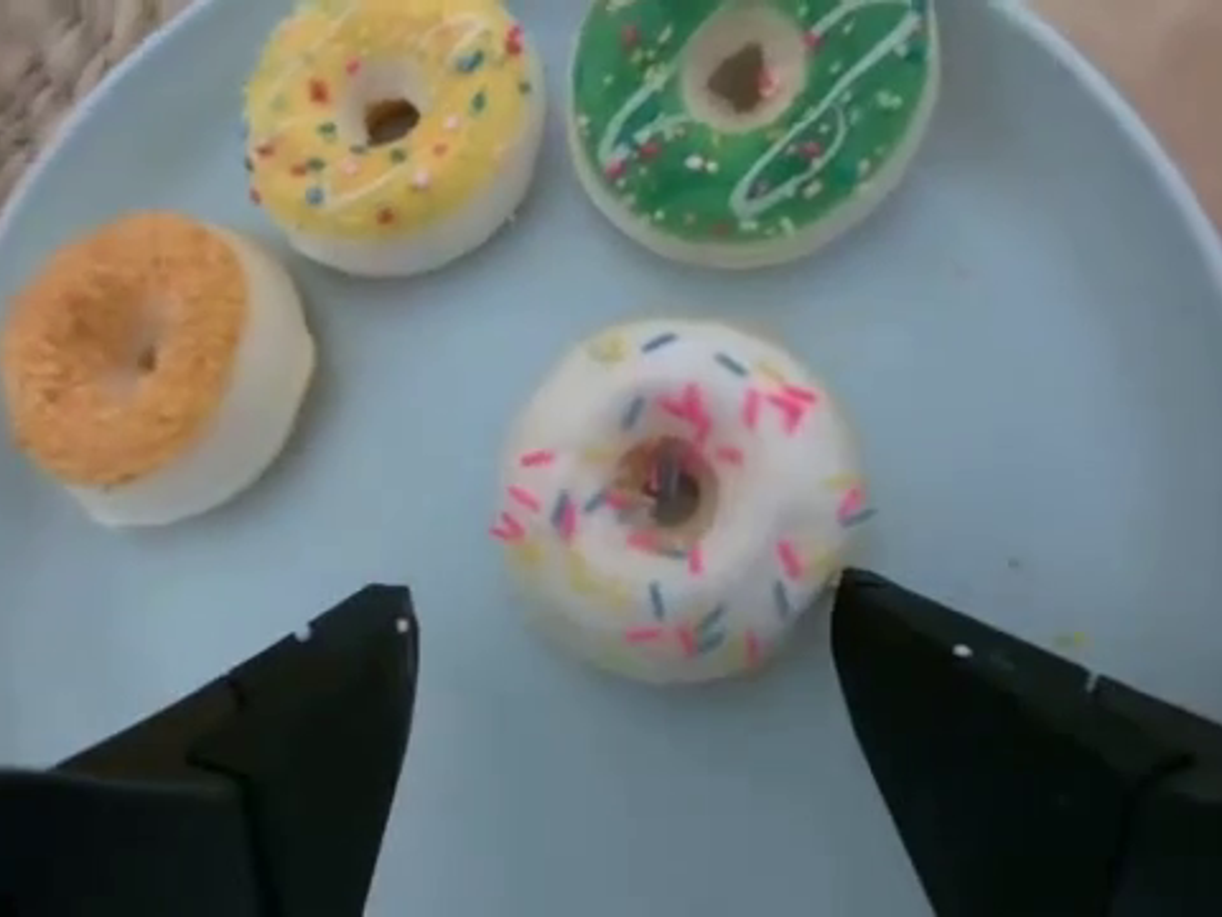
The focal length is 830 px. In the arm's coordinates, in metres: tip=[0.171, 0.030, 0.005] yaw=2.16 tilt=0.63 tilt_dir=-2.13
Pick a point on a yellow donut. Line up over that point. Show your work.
Yellow donut: at (390, 115)
Going straight down, the gripper lands at: (628, 603)
Offset right in the picture ≈ -0.032 m
Offset up in the picture ≈ 0.072 m
Picture right, in the arm's axes = (cos(yaw), sin(yaw)) = (cos(2.16), sin(2.16)) = (-0.556, 0.831)
Picture up, in the arm's axes = (-sin(yaw), cos(yaw)) = (-0.831, -0.556)
Move = offset right × picture right + offset up × picture up = -0.032 × (-0.556, 0.831) + 0.072 × (-0.831, -0.556) = (-0.042, -0.067) m
New position = tip + move = (0.171, 0.030) + (-0.042, -0.067) = (0.129, -0.037) m
Distance to move = √((-0.042)² + (-0.067)²) = 0.079 m
Lined up before the move (within 0.02 m)? 0.079 ≥ 0.02, so no
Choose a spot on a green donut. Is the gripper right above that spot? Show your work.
Green donut: at (765, 103)
Going straight down, the gripper lands at: (628, 603)
Offset right in the picture ≈ 0.022 m
Offset up in the picture ≈ 0.061 m
Picture right, in the arm's axes = (cos(yaw), sin(yaw)) = (cos(2.16), sin(2.16)) = (-0.556, 0.831)
Picture up, in the arm's axes = (-sin(yaw), cos(yaw)) = (-0.831, -0.556)
Move = offset right × picture right + offset up × picture up = 0.022 × (-0.556, 0.831) + 0.061 × (-0.831, -0.556) = (-0.063, -0.016) m
New position = tip + move = (0.171, 0.030) + (-0.063, -0.016) = (0.108, 0.014) m
Distance to move = √((-0.063)² + (-0.016)²) = 0.065 m
Lined up (within 0.02 m)? 0.065 ≥ 0.02, so no
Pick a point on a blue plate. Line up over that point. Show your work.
Blue plate: at (1108, 459)
Going straight down, the gripper lands at: (628, 603)
Offset right in the picture ≈ 0.058 m
Offset up in the picture ≈ 0.017 m
Picture right, in the arm's axes = (cos(yaw), sin(yaw)) = (cos(2.16), sin(2.16)) = (-0.556, 0.831)
Picture up, in the arm's axes = (-sin(yaw), cos(yaw)) = (-0.831, -0.556)
Move = offset right × picture right + offset up × picture up = 0.058 × (-0.556, 0.831) + 0.017 × (-0.831, -0.556) = (-0.046, 0.039) m
New position = tip + move = (0.171, 0.030) + (-0.046, 0.039) = (0.125, 0.069) m
Distance to move = √((-0.046)² + 0.039²) = 0.060 m
Lined up before the move (within 0.02 m)? 0.060 ≥ 0.02, so no
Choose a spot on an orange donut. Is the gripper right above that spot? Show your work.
Orange donut: at (148, 357)
Going straight down, the gripper lands at: (628, 603)
Offset right in the picture ≈ -0.068 m
Offset up in the picture ≈ 0.036 m
Picture right, in the arm's axes = (cos(yaw), sin(yaw)) = (cos(2.16), sin(2.16)) = (-0.556, 0.831)
Picture up, in the arm's axes = (-sin(yaw), cos(yaw)) = (-0.831, -0.556)
Move = offset right × picture right + offset up × picture up = -0.068 × (-0.556, 0.831) + 0.036 × (-0.831, -0.556) = (0.008, -0.077) m
New position = tip + move = (0.171, 0.030) + (0.008, -0.077) = (0.179, -0.047) m
Distance to move = √(0.008² + (-0.077)²) = 0.077 m
Lined up (within 0.02 m)? 0.077 ≥ 0.02, so no
